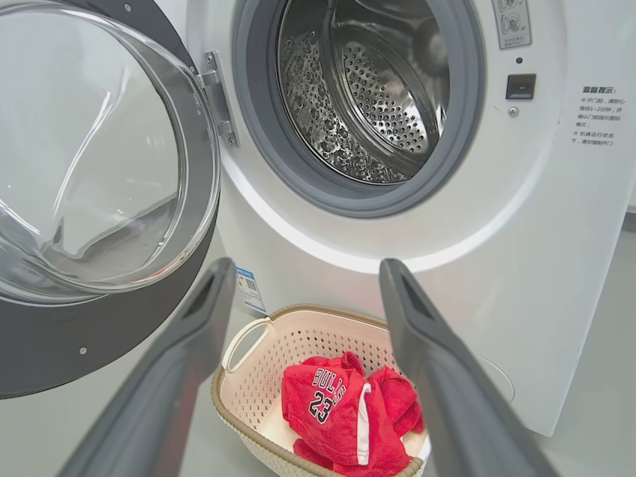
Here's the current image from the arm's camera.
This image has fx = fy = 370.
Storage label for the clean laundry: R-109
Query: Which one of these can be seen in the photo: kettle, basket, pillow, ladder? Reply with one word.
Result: Basket
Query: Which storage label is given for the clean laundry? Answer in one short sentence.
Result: The clean laundry goes to R-109.
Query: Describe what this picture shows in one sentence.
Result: A gripper reaches toward red clothing in a basket on the floor, in front of a white front-loading washing machine with its door open.
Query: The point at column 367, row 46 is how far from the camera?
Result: ~26.5 in
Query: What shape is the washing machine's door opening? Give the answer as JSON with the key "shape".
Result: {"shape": "round"}
